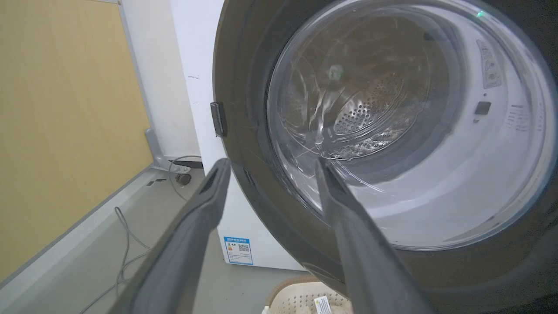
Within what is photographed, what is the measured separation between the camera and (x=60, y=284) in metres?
0.59

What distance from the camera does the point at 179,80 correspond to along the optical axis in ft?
3.01

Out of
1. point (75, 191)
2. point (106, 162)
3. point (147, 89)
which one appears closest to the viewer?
point (75, 191)

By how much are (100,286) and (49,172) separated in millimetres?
379

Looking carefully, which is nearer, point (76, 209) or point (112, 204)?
point (76, 209)

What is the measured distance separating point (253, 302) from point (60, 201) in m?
0.69

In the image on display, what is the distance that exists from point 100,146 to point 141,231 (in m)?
0.35

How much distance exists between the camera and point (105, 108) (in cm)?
78.8

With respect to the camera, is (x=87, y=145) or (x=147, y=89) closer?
(x=87, y=145)

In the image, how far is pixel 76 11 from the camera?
650 millimetres

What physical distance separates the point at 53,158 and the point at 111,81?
0.34 m

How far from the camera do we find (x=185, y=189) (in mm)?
988

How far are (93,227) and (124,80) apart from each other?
0.59m

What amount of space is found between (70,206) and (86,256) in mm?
178

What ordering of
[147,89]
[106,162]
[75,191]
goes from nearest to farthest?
[75,191] → [106,162] → [147,89]

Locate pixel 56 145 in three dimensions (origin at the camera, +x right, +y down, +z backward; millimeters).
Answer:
(-690, -21, -639)

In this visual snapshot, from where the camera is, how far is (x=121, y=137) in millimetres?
867

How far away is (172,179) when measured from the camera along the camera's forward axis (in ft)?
3.48

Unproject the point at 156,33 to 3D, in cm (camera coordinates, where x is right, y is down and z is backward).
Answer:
(-48.3, -48.1, -83.8)

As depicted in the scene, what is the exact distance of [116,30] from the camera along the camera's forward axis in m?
0.80

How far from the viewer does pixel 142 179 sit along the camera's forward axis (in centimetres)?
101.3

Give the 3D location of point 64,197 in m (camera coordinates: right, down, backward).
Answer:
(-0.693, 0.149, -0.667)
